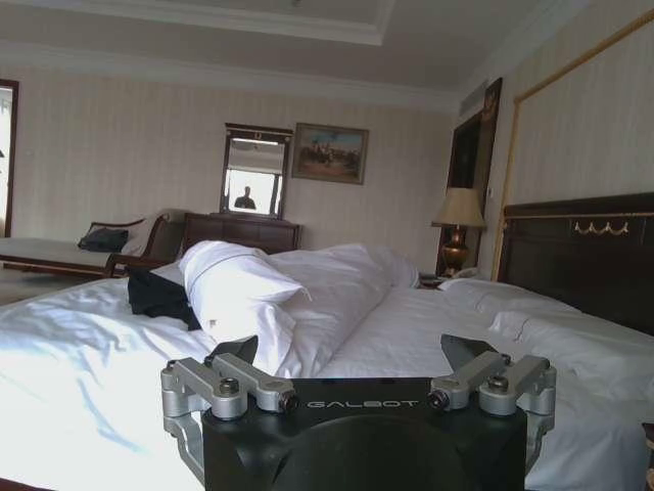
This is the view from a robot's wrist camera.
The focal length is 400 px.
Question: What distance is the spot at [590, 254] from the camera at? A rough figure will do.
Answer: 1.85 m.

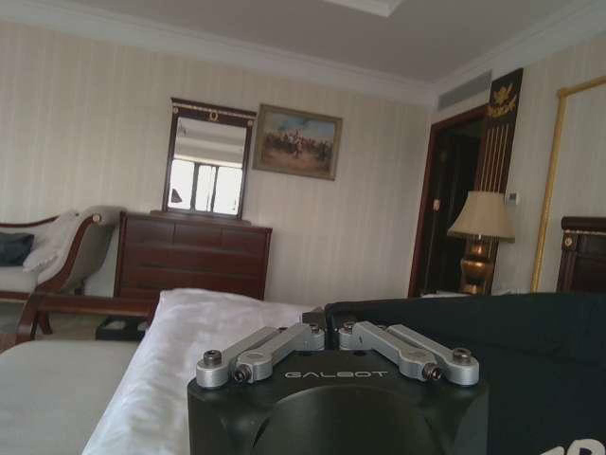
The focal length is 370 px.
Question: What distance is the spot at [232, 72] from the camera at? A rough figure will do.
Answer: 3.34 m.

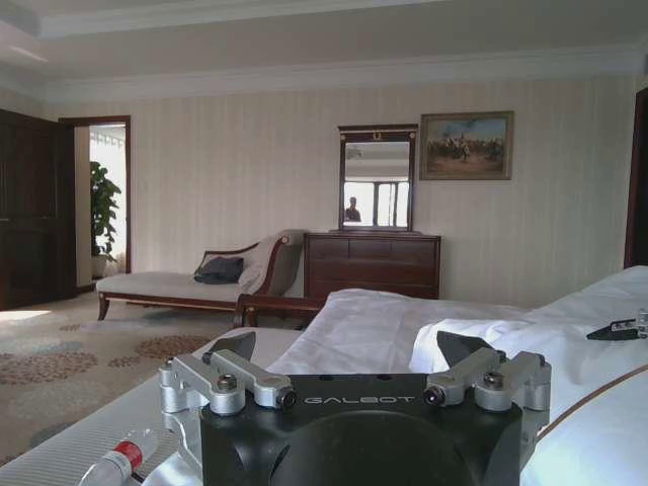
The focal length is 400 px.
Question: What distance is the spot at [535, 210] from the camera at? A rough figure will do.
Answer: 3.50 m.

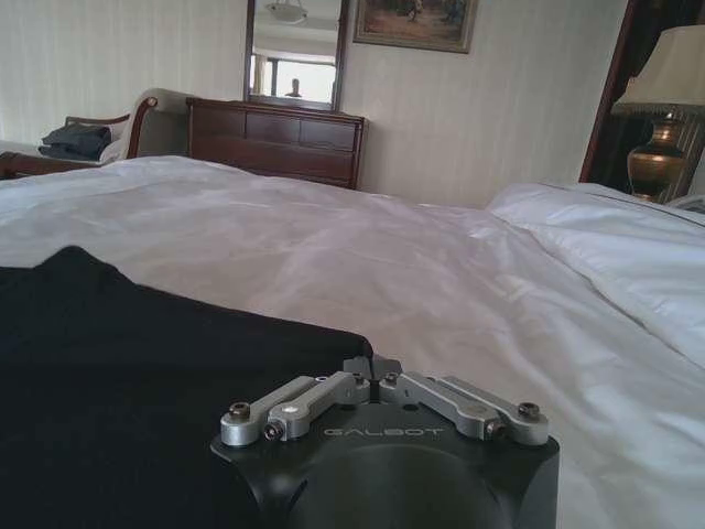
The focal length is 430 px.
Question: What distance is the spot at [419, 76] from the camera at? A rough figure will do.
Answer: 2.99 m.

